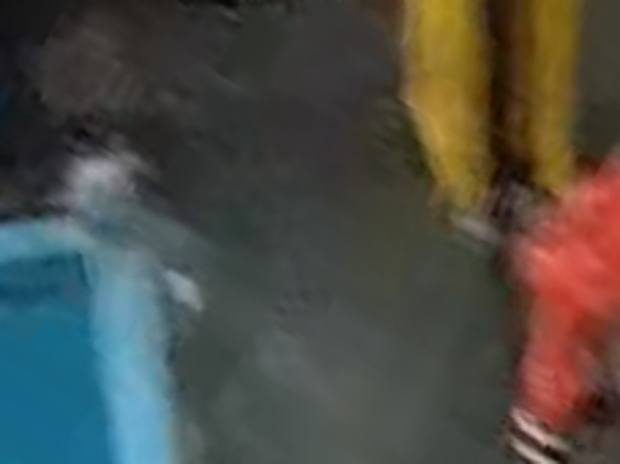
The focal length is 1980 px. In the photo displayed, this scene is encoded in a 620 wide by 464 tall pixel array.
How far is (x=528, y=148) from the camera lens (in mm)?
735

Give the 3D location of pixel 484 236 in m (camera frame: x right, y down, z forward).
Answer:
(0.073, 0.002, 0.833)

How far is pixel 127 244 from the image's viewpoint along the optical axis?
1.577m

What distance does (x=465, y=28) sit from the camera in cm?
74.6

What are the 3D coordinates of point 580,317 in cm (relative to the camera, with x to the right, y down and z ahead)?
(10.2, 3.3, 74.7)

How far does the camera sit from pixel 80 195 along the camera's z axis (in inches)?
63.96

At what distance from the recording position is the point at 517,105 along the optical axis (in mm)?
731

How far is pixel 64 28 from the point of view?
101.80 inches

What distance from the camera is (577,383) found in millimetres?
767

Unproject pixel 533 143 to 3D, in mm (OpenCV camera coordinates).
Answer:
(83, -33, 734)

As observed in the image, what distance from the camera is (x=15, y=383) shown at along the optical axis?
5.559 feet

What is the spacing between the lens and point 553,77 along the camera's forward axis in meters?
0.730
